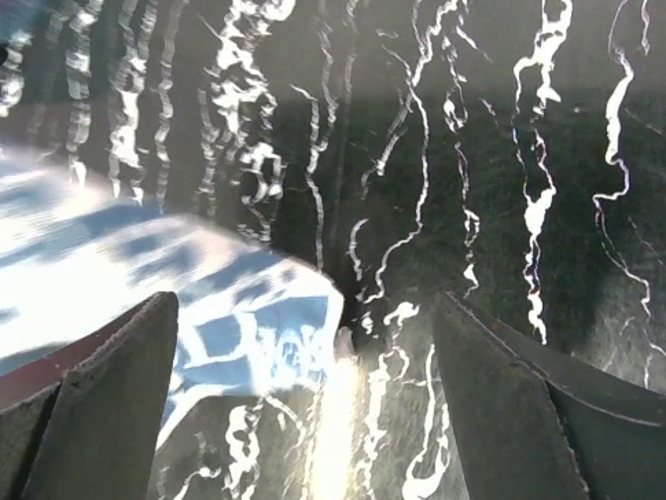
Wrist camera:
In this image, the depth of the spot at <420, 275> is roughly 34.3 cm.
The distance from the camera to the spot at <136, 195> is 43.0 cm.
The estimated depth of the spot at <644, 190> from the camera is 29.9 cm.
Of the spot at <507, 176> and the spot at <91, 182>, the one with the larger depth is the spot at <91, 182>.
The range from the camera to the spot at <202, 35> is 41.3 cm.
